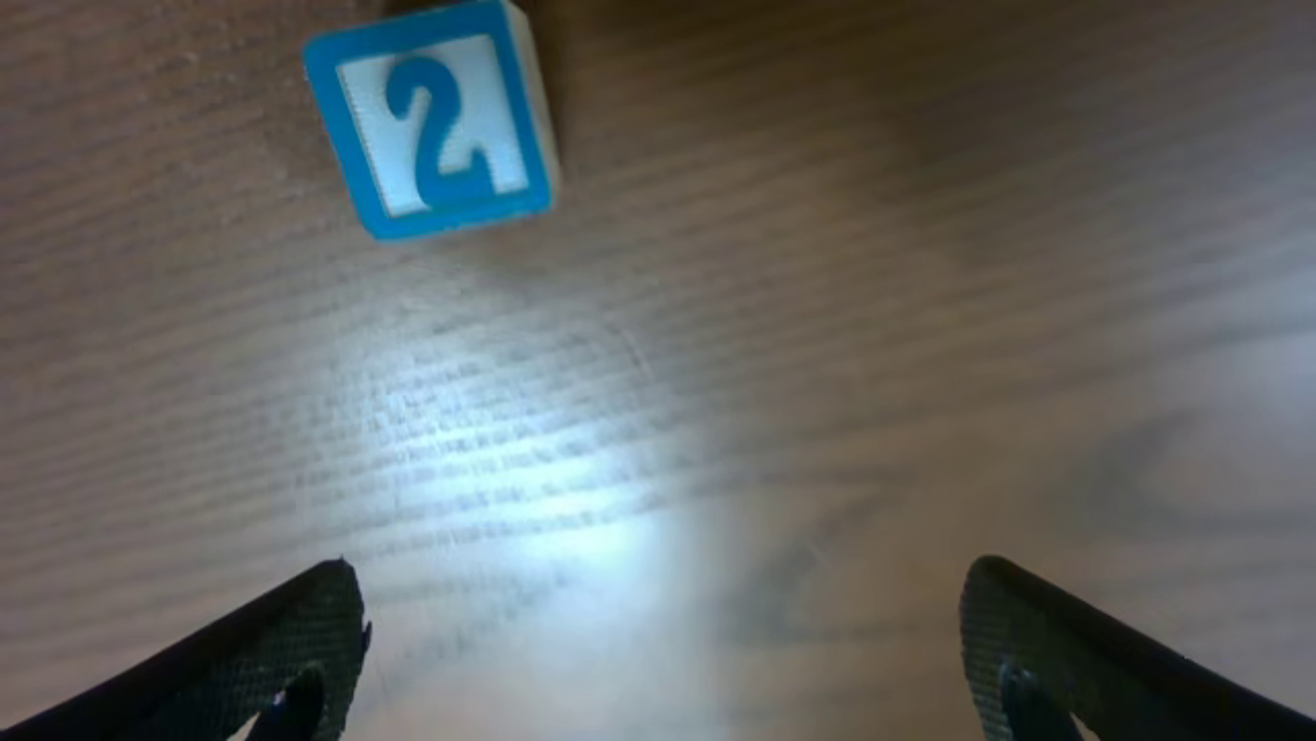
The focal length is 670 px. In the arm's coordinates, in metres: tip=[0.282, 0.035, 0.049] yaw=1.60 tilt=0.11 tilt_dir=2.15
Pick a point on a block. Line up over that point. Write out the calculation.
Block: pixel (426, 83)
Going straight down, the gripper lands at: (628, 422)
Gap right in the image ≈ -0.030 m
Gap up in the image ≈ 0.070 m
Image right, in the arm's axes = (cos(yaw), sin(yaw)) = (cos(1.60), sin(1.60)) = (-0.029, 1.000)
Image up, in the arm's axes = (-sin(yaw), cos(yaw)) = (-1.000, -0.029)
Move = gap right * image right + gap up * image up = -0.030 * (-0.029, 1.000) + 0.070 * (-1.000, -0.029) = (-0.069, -0.032) m
New position = tip + move = (0.282, 0.035) + (-0.069, -0.032) = (0.213, 0.003) m
Length of the move = sqrt((-0.069)^2 + (-0.032)^2) = 0.076 m
Lined up to begin with (within 0.02 m)? 0.076 >= 0.02, so no
